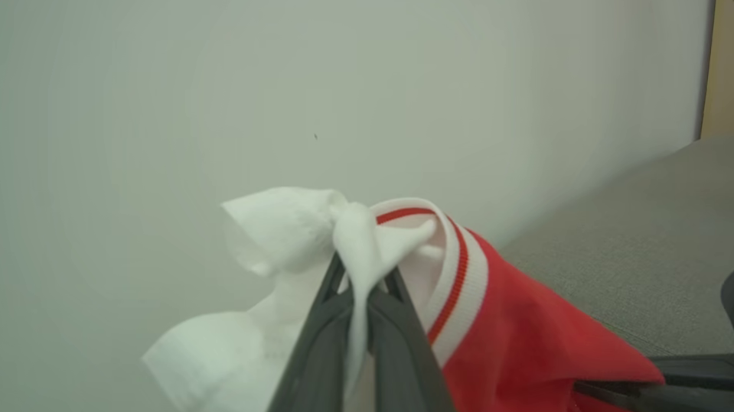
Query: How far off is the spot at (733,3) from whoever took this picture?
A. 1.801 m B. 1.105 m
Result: B
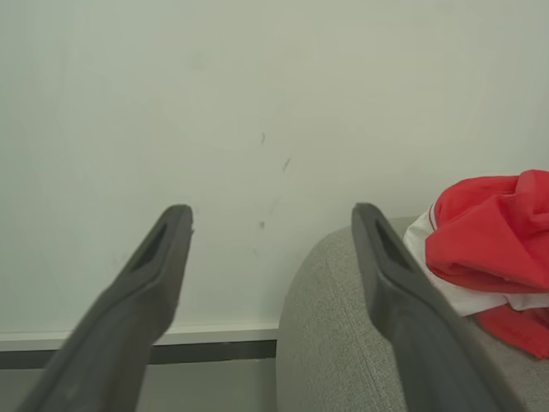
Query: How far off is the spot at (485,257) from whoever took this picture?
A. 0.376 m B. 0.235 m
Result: B
